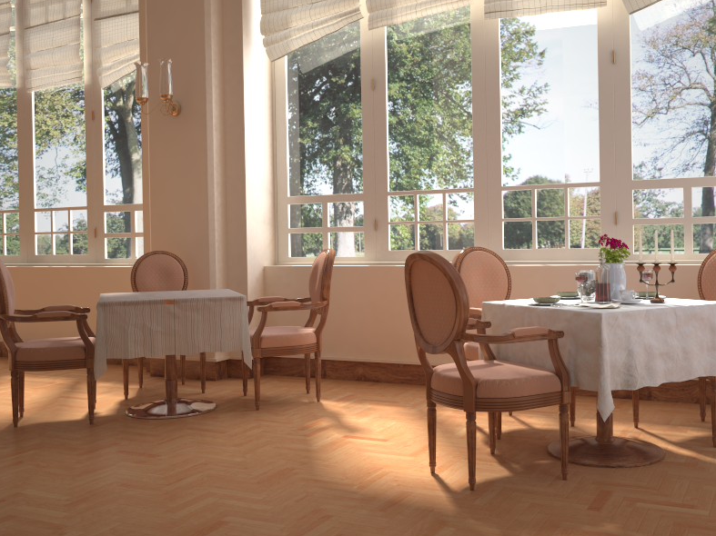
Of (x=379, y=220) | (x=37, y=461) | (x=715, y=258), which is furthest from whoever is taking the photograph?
(x=379, y=220)

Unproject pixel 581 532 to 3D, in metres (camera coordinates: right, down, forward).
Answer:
(0.73, 0.87, 2.64)

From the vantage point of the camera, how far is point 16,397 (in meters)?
4.47

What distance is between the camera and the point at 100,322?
4328mm

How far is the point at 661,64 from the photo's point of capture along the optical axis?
473 cm

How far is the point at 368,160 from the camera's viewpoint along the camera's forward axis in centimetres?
570

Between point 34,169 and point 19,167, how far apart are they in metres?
0.18

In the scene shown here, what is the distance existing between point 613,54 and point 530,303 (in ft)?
7.12

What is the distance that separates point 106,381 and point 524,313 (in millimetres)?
3558

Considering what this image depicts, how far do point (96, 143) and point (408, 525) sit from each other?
5181mm

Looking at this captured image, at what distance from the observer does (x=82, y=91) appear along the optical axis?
7.01 meters

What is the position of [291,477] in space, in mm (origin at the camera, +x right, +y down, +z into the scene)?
(-272, 865, 3374)

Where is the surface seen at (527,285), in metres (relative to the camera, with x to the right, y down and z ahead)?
(1.06, 0.11, 5.02)

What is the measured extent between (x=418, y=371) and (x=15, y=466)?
2.59 meters

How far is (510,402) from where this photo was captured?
3073 mm

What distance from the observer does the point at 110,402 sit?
5.09m

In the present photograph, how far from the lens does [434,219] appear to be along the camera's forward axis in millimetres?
5485

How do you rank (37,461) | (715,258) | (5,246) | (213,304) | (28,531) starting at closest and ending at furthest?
(28,531)
(37,461)
(715,258)
(213,304)
(5,246)

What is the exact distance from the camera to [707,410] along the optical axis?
440 cm

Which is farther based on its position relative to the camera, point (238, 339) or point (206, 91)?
point (206, 91)

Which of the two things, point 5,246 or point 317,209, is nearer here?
point 317,209

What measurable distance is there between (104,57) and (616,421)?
5.02m

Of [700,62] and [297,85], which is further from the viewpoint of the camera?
[297,85]
